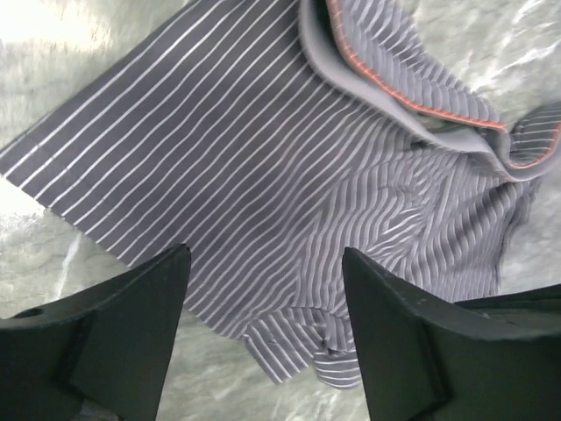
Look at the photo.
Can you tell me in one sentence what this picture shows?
A dark grey piece of fabric with thin light stripes lies partly crumpled on a mottled grey surface, with black gripper fingers in the foreground.
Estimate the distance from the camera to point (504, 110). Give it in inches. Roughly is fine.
10
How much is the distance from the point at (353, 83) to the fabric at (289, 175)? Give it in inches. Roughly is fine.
2
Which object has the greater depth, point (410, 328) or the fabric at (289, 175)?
fabric at (289, 175)
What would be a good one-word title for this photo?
Stripes
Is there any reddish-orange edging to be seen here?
Yes, along a folded edge near the top right.
